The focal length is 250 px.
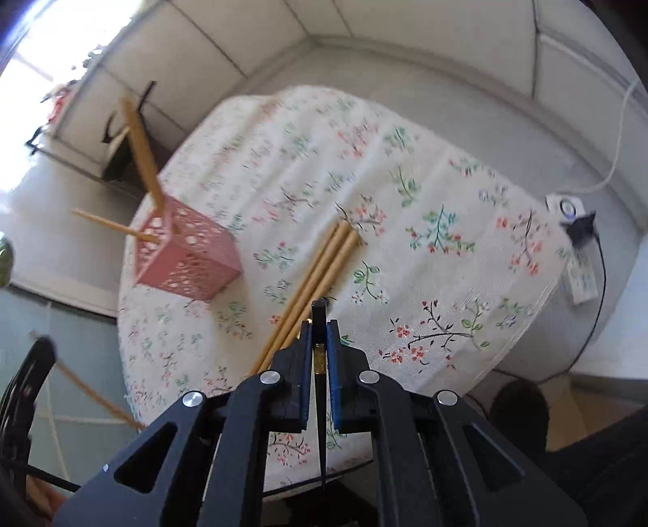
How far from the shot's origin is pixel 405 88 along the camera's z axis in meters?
0.594

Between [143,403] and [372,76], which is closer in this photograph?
[143,403]

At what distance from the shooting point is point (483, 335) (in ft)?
0.485

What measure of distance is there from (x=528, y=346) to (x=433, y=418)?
419 millimetres

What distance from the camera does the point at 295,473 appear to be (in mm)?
173

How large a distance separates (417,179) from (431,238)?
61 mm

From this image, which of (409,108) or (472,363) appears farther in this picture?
(409,108)

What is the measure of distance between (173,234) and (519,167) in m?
0.635

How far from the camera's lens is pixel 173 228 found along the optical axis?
194 millimetres

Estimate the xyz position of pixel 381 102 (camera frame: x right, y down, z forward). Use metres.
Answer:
(0.184, -0.498, 0.615)

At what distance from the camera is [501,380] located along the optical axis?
12.36 inches

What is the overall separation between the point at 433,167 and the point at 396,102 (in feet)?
1.842

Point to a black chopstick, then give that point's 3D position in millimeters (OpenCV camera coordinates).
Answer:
(319, 316), at (0, 24, 120)

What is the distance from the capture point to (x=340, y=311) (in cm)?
20.5

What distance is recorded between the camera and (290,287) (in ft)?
0.764

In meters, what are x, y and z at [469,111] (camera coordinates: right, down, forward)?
(0.397, -0.417, 0.478)

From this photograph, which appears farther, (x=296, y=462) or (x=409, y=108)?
(x=409, y=108)

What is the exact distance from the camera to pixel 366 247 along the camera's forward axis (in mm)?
214
